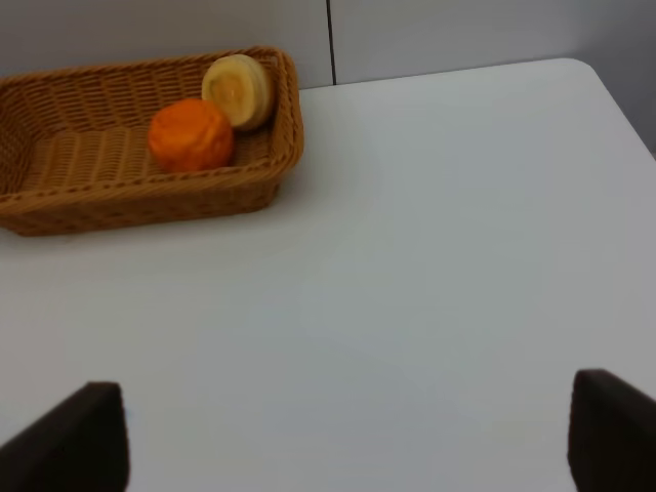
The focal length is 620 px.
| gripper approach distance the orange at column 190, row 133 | 42.8 cm |
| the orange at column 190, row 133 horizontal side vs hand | left |
